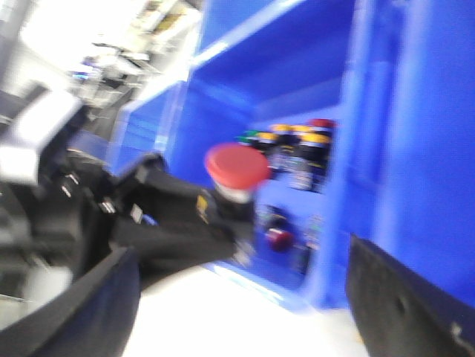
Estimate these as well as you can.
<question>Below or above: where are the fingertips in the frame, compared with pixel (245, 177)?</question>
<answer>below</answer>
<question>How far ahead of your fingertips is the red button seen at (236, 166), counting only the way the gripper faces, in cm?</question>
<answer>9.6cm</answer>
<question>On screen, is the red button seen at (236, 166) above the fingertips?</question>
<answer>yes</answer>
